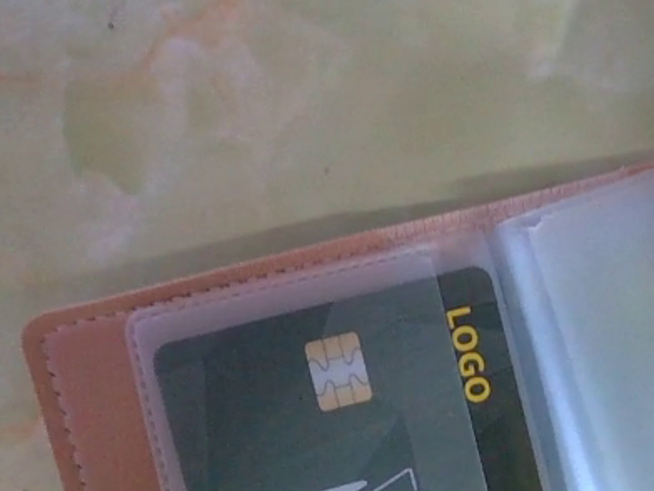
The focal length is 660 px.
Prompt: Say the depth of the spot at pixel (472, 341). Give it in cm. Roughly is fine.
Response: Somewhere near 10 cm.

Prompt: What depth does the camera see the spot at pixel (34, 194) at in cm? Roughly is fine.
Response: About 11 cm from the camera.

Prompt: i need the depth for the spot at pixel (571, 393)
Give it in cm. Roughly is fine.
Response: It's 10 cm away.

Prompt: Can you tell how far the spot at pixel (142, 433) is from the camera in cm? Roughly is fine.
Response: The camera is 11 cm from the spot at pixel (142, 433).

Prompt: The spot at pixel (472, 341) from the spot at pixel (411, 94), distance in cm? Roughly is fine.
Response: approx 4 cm

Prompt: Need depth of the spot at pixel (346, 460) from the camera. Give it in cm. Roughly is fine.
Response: Roughly 10 cm from the viewpoint.

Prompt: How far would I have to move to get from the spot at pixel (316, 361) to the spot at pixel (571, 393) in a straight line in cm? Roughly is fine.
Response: 4 cm or so.

